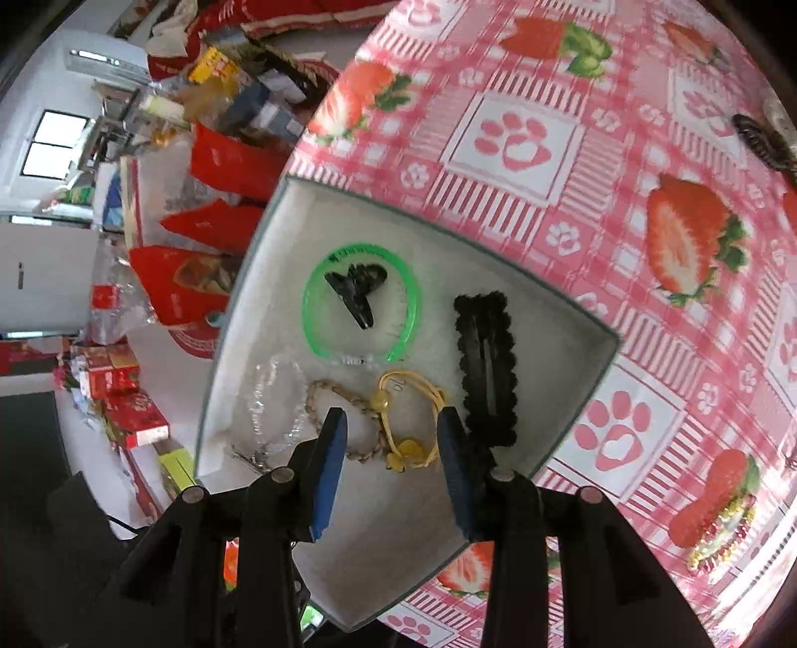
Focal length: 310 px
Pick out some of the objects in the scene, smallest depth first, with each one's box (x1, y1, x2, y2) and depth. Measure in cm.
black hair clip: [454, 292, 517, 447]; 14.8 cm
black hair clip: [325, 264, 388, 329]; 16.7 cm
yellow hair tie: [370, 370, 446, 472]; 16.8 cm
brown braided bracelet: [305, 379, 388, 463]; 18.2 cm
red plastic package: [190, 123, 289, 202]; 31.9 cm
red plastic package: [160, 199, 264, 256]; 32.4 cm
red plastic package: [130, 246, 241, 326]; 37.7 cm

